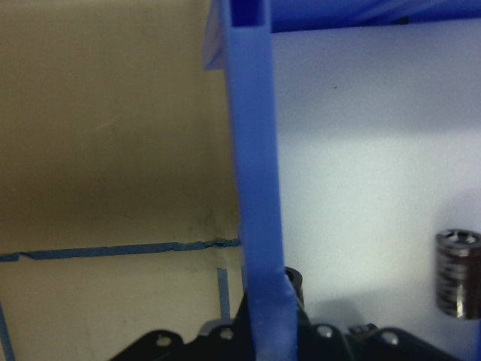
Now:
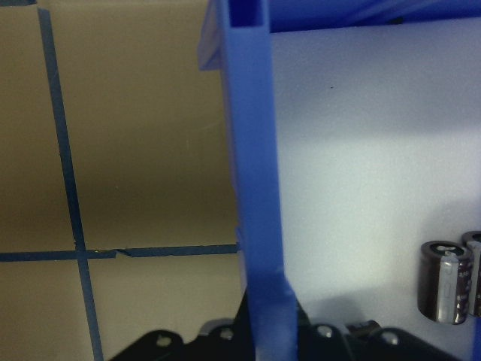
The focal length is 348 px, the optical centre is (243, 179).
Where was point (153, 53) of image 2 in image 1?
[40, 54]
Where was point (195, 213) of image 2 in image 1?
[95, 214]
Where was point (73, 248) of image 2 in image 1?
out of view
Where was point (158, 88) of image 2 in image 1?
[47, 89]
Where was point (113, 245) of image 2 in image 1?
[15, 248]
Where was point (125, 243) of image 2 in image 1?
[27, 246]
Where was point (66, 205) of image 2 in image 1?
out of view
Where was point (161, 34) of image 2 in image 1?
[46, 35]
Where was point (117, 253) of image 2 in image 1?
[20, 256]
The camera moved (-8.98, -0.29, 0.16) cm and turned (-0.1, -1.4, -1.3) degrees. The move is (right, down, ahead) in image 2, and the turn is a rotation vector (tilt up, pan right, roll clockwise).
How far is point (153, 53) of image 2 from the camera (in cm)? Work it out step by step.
In image 1: (40, 54)
Lens distortion: small
Corrected for the turn = (40, 54) rotated by (0.1, 1.4, 1.3) degrees = (54, 51)
Disparity in x = 54 - 153 = -99 px
Pixels from centre = 54 - 243 = -189 px
Depth = (focal length · move right - pixels from centre · move ahead) / disparity = (348 · (-8.98) - (-189) · 0.16) / (-99) = (-3125.04 - (-30.24)) / (-99) = -3094.8 / (-99) = 31.3 cm
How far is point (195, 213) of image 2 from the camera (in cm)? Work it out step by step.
In image 1: (95, 214)
Lens distortion: small
Corrected for the turn = (95, 214) rotated by (0.1, 1.4, 1.3) degrees = (104, 210)
Disparity in x = 104 - 195 = -91 px
Pixels from centre = 104 - 243 = -139 px
Depth = (focal length · move right - pixels from centre · move ahead) / disparity = (348 · (-8.98) - (-139) · 0.16) / (-91) = (-3125.04 - (-22.24)) / (-91) = -3102.8 / (-91) = 34.1 cm
